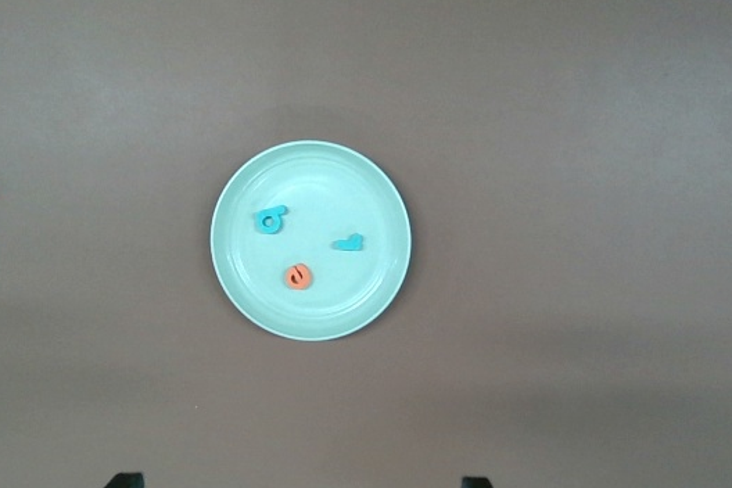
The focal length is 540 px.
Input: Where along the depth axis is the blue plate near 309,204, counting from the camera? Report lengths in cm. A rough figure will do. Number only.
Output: 54
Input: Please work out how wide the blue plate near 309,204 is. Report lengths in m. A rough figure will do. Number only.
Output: 0.20
